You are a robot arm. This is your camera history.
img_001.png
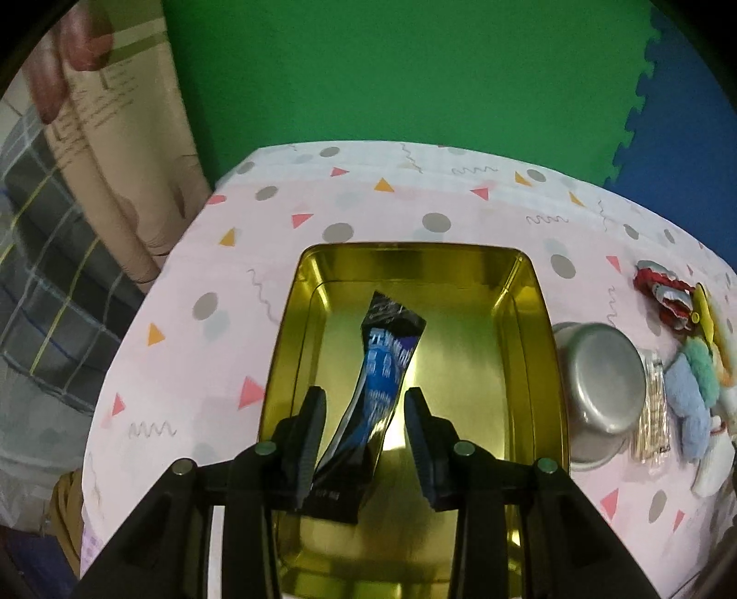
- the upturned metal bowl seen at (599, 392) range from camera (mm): 135
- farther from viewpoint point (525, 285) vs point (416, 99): point (416, 99)
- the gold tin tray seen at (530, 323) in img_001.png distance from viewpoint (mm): 179
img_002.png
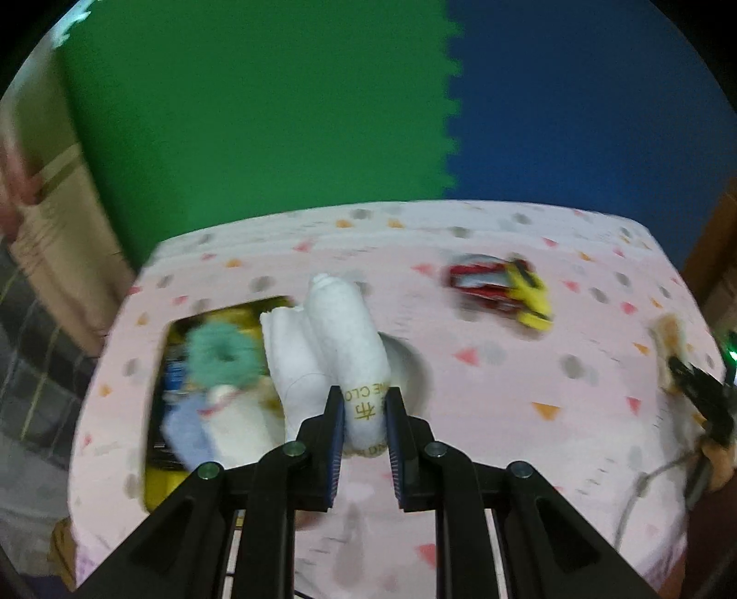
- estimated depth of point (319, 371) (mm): 128
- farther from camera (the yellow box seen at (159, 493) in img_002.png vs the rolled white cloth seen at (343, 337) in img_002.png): yellow box
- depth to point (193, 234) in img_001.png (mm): 312
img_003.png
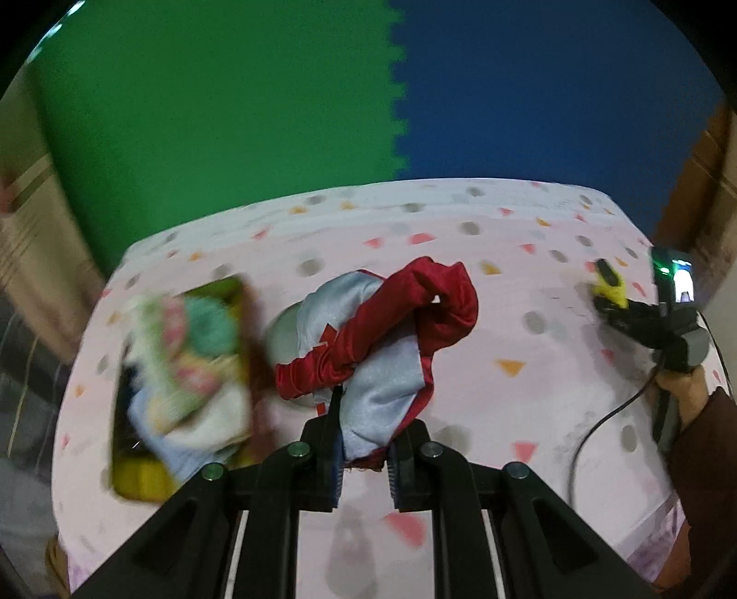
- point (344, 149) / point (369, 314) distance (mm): 465
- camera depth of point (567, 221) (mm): 403
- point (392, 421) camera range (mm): 84
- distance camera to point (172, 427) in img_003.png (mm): 170
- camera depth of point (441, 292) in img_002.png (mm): 346
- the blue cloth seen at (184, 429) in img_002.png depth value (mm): 208
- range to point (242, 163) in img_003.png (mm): 431
